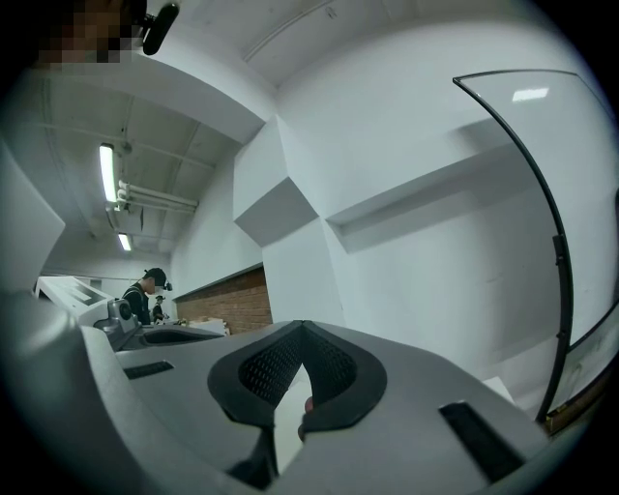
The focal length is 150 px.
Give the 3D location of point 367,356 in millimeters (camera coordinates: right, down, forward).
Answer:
(29, 55, 60)

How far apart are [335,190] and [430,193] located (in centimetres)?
42.9

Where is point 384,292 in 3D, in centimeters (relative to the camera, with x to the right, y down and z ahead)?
(34.3, 20.8, 60.2)

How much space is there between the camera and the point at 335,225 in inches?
28.23

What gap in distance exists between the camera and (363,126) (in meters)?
0.548

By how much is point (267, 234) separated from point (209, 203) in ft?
5.198

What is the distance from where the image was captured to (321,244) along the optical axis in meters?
0.597

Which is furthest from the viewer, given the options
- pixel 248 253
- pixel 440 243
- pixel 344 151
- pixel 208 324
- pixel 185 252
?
pixel 185 252

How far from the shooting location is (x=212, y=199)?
1.689 metres

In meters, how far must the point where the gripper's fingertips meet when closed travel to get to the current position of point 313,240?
0.521

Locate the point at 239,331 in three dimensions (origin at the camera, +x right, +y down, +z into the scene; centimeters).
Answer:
(-71.3, 87.2, 130.1)

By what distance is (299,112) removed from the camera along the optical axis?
82.9 cm

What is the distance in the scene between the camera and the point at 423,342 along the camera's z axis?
468 mm

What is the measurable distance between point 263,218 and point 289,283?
34.1 centimetres

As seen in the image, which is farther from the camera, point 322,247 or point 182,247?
point 182,247

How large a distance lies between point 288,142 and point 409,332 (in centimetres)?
106.8

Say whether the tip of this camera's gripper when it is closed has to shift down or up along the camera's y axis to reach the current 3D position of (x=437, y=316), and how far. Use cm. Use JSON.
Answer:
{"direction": "down", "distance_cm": 23.8}

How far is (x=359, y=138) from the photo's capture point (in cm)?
55.6

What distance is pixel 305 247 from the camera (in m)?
0.643

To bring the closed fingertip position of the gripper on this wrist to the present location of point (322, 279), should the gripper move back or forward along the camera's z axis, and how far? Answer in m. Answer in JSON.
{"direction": "forward", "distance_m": 0.472}

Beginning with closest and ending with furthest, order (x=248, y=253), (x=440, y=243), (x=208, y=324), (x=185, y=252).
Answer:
(x=440, y=243), (x=248, y=253), (x=208, y=324), (x=185, y=252)

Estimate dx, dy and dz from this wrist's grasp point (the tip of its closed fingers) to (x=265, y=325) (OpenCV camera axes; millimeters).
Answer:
(-342, 585, 967)

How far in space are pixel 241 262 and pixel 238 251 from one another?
10.0cm

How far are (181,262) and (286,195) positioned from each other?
3365mm

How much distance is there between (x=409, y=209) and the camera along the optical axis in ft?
1.847

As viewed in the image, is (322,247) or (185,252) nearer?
(322,247)
